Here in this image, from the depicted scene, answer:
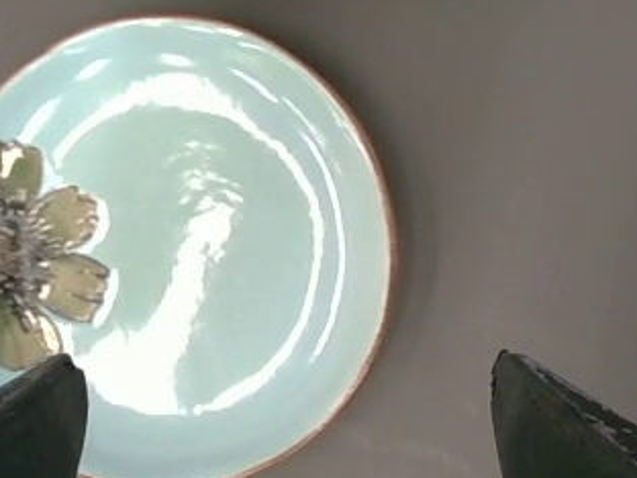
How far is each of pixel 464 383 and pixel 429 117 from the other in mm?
115

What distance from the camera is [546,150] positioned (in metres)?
0.34

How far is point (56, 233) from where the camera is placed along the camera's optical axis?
34.8 centimetres

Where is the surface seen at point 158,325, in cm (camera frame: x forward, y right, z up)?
(34.8, -7.0, -3.8)

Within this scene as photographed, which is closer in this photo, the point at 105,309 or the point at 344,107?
the point at 344,107

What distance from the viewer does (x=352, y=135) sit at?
1.062ft

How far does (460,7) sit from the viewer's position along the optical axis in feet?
1.12

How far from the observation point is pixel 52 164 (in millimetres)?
347

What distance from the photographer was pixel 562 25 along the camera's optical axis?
1.107 feet

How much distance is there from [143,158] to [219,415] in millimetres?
116

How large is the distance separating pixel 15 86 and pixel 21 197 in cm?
4.7

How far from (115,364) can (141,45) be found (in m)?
0.14

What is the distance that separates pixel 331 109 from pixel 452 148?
2.21 inches

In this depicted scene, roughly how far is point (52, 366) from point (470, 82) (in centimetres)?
25.0

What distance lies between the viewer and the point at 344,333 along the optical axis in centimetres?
33.2

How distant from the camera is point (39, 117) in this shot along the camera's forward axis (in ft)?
1.12

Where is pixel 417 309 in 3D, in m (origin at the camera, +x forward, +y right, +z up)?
(0.345, 0.042, -0.030)

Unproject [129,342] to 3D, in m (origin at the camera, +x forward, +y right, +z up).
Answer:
(0.348, -0.083, -0.045)

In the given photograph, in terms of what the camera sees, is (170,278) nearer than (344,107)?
No

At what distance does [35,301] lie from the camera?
34.7 cm
